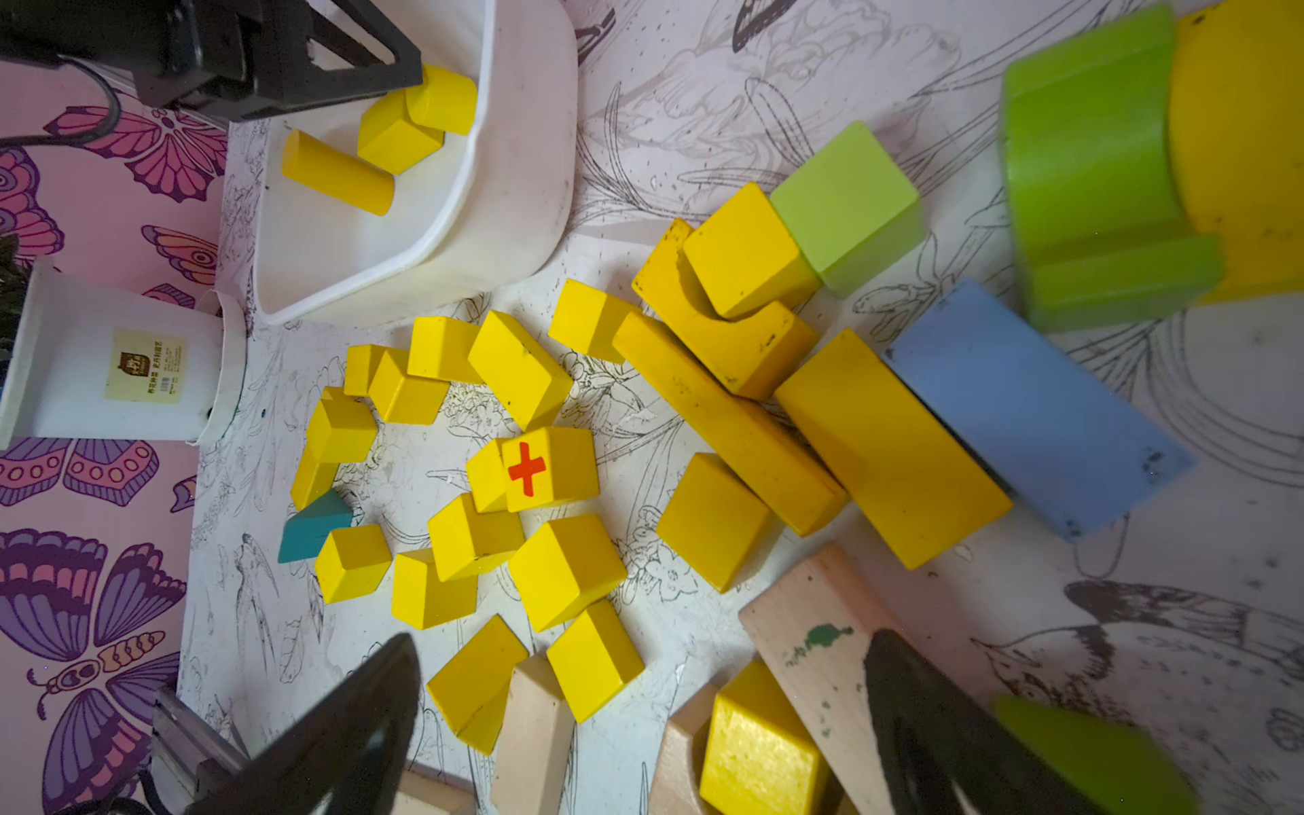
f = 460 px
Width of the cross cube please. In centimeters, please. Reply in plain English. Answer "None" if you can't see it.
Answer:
3.8 cm
